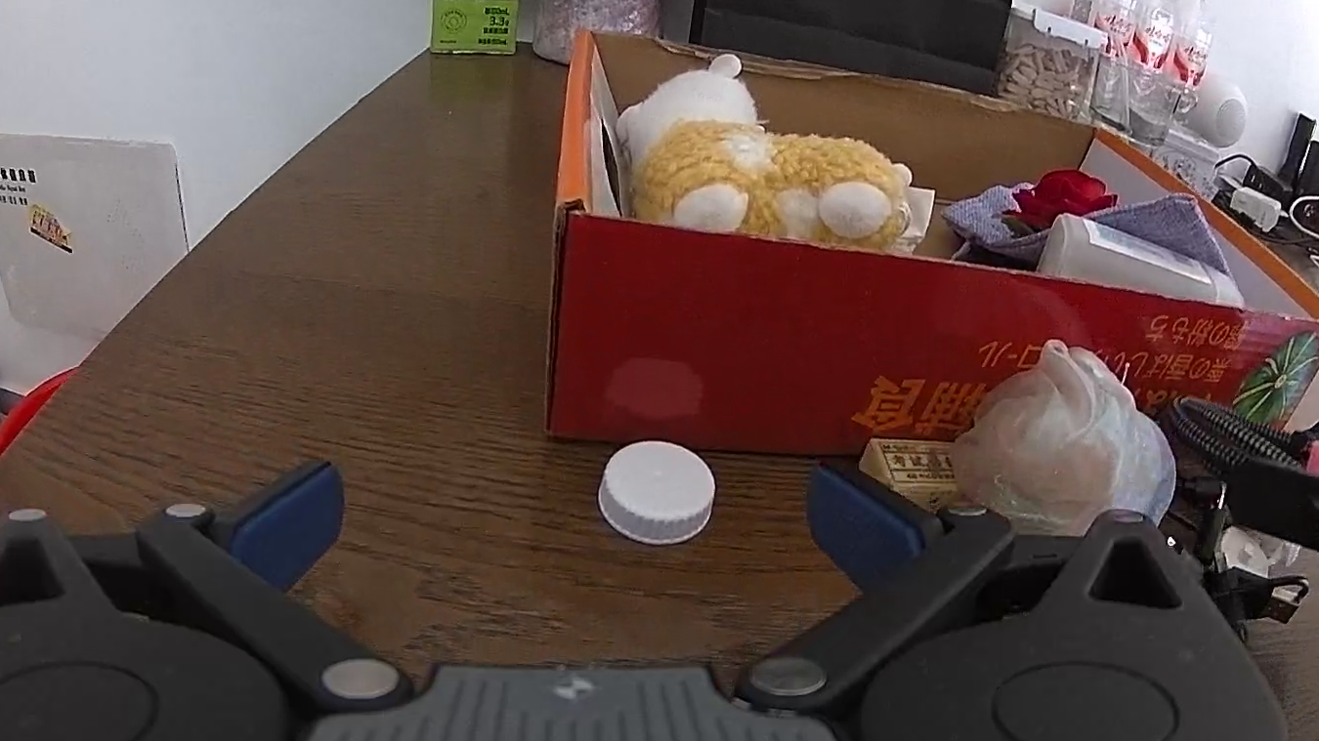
Counting pixel columns from the left edge, does the purple knit cloth located at [1170, 221] come before the middle column?
no

Trimming the image upward from its lower edge, which of the yellow-and-white plush toy located at [704, 163] or the white bottle cap located at [656, 494] is the first to be trimmed off?
the white bottle cap

